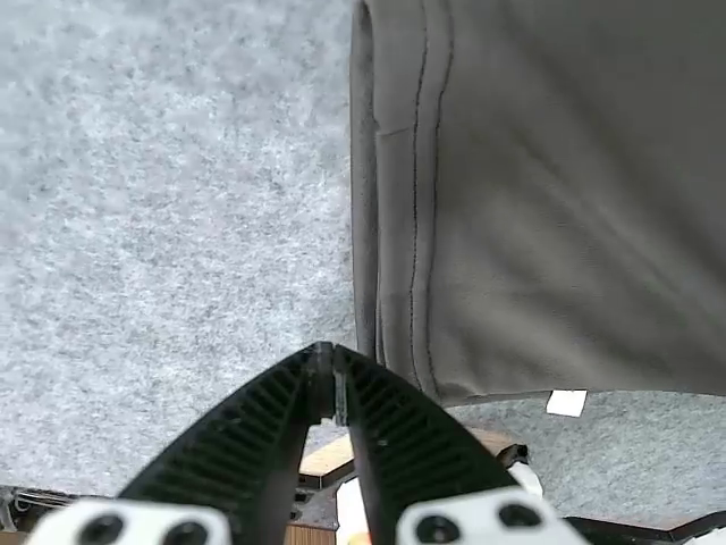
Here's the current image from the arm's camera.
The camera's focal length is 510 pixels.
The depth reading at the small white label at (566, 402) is 233 millimeters.
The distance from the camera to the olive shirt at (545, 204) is 171 millimeters.
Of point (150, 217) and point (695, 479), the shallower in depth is point (150, 217).
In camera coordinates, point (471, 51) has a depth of 141 millimeters.
